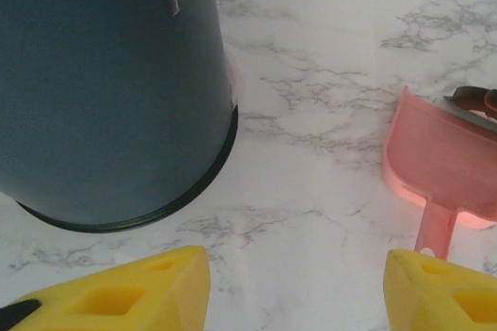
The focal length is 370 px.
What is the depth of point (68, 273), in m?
0.311
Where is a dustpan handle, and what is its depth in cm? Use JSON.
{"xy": [439, 219], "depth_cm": 34.0}
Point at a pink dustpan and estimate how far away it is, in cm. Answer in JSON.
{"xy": [447, 164], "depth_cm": 37.8}
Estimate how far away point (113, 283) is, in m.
0.071
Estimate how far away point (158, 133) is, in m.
0.237
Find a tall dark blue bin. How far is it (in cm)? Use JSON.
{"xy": [117, 116], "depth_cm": 19.8}
